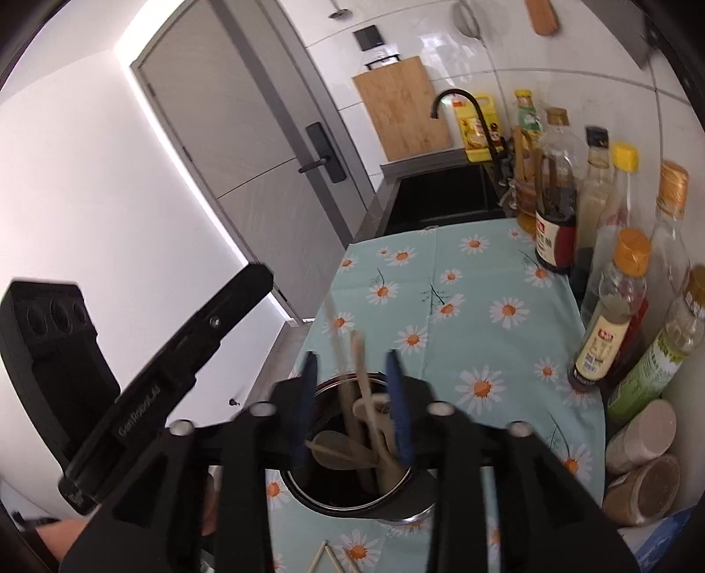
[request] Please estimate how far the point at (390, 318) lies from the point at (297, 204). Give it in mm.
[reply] Around 982 mm.
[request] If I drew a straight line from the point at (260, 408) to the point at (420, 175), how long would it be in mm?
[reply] Around 945 mm.
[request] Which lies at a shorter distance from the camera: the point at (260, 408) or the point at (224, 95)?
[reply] The point at (260, 408).
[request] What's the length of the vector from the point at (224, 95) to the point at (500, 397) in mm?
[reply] Around 1392 mm.
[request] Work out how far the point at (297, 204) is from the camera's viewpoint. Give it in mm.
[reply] Around 1242 mm.
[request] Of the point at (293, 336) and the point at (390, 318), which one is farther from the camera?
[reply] The point at (293, 336).
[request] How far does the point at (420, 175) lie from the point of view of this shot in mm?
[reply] Around 862 mm.
